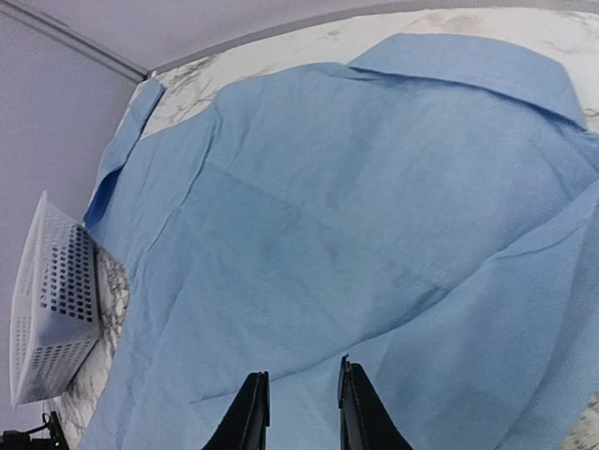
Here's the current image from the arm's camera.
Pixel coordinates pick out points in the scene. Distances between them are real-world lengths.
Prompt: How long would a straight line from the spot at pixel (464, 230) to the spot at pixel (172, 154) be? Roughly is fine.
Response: Approx. 32 cm.

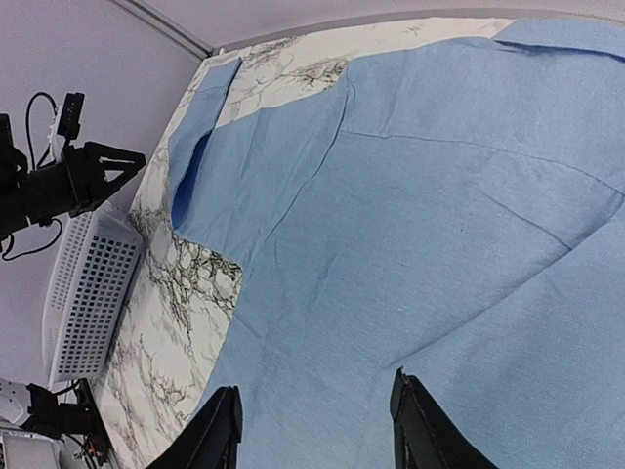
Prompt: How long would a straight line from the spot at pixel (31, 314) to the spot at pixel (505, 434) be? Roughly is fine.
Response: Approx. 82 cm.

